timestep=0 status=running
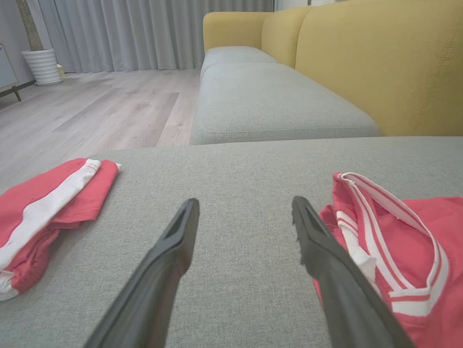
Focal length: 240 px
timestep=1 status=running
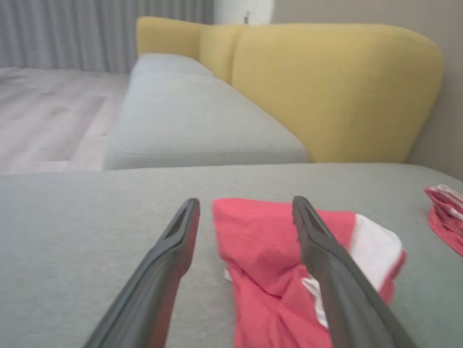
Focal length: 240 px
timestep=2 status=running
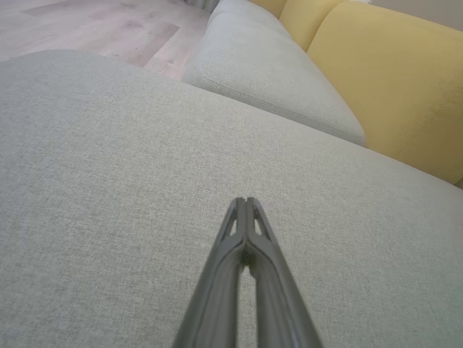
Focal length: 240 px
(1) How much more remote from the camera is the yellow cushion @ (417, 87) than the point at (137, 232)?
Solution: approximately 0.44 m
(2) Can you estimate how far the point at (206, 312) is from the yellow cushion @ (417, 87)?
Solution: approximately 0.83 m
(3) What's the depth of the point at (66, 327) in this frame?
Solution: approximately 0.14 m
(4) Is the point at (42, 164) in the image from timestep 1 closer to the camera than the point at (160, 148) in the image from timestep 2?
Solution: no
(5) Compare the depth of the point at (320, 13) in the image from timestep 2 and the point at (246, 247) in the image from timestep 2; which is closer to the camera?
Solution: the point at (246, 247) in the image from timestep 2
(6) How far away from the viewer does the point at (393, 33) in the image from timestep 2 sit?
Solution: approximately 0.79 m
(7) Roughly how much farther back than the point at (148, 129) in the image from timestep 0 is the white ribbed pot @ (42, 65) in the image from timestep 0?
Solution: approximately 1.15 m
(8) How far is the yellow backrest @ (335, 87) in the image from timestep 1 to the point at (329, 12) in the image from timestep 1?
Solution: approximately 0.73 m
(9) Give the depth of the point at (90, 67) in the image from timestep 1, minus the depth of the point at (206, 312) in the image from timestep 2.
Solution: 3.13 m
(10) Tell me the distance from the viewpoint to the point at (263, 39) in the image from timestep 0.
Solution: approximately 2.46 m
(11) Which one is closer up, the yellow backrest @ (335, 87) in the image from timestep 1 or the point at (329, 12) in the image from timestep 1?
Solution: the yellow backrest @ (335, 87) in the image from timestep 1
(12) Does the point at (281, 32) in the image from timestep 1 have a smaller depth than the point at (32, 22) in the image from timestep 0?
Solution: yes
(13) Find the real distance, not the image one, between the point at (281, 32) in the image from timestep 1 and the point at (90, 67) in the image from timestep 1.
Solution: approximately 3.12 m
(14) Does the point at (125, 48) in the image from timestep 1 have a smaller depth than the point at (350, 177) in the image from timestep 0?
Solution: no
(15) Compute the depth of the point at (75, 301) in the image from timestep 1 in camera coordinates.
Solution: approximately 0.20 m
